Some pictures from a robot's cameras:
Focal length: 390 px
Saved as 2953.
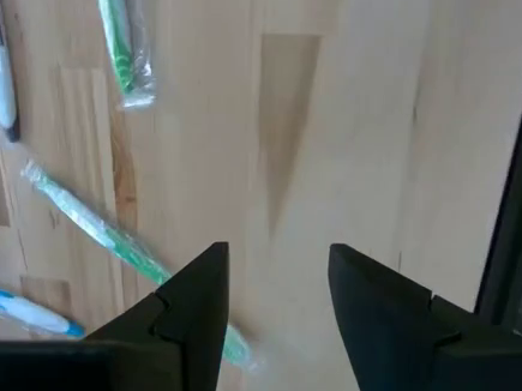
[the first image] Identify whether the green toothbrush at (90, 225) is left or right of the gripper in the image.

left

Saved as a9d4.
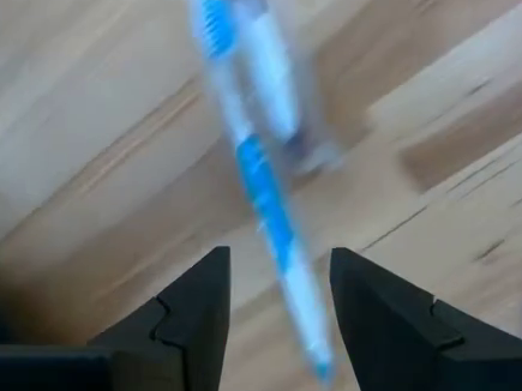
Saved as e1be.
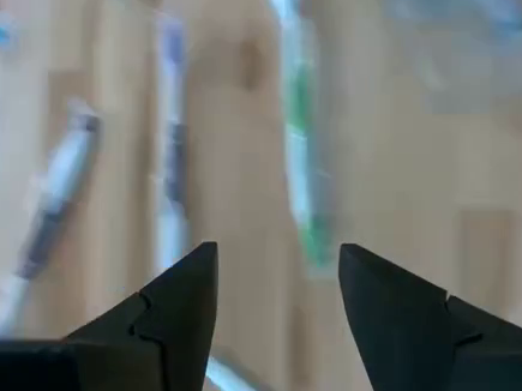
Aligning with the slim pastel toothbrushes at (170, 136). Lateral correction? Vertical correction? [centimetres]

left 5.8, then up 0.7

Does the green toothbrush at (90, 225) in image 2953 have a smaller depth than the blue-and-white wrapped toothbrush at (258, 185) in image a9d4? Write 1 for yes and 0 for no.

0

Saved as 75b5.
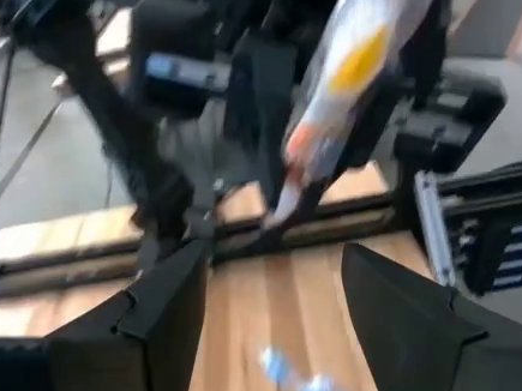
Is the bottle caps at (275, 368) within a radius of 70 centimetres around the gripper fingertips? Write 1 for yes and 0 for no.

1

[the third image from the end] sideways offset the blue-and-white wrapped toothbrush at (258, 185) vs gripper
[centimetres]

left 0.4

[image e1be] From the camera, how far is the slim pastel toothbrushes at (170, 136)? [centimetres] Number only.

25.5

